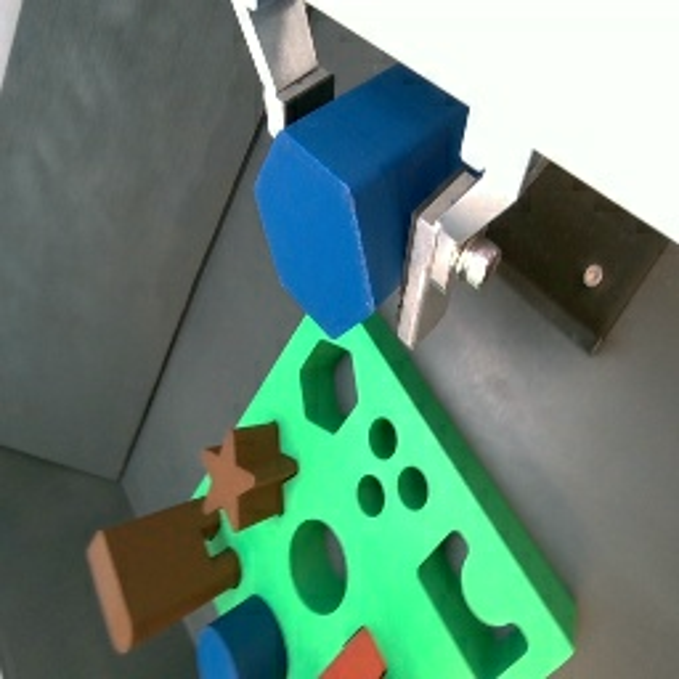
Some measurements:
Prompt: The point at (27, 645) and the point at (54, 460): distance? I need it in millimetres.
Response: Around 162 millimetres.

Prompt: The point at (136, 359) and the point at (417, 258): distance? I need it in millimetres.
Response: Around 439 millimetres.

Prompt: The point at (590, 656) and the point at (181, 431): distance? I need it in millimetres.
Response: Around 400 millimetres.

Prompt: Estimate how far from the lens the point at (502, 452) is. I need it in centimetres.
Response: Around 29.1 centimetres.

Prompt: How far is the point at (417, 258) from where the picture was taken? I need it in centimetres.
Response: Around 11.4 centimetres.

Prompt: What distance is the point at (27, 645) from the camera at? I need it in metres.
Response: Around 0.389 metres.

